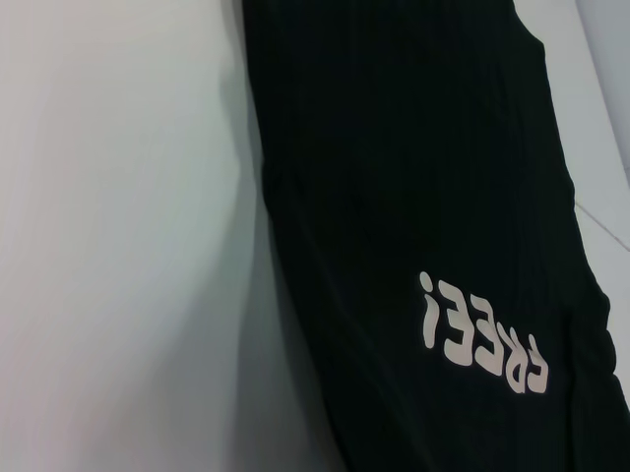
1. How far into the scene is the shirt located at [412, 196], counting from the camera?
39.1 centimetres.
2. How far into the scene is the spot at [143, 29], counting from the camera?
25.5 centimetres.
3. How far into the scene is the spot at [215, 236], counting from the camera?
25.0 centimetres.
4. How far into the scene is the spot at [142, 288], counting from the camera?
21.4 centimetres.
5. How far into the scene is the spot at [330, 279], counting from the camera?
28.1 centimetres.
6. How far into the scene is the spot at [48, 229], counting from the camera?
19.4 centimetres.
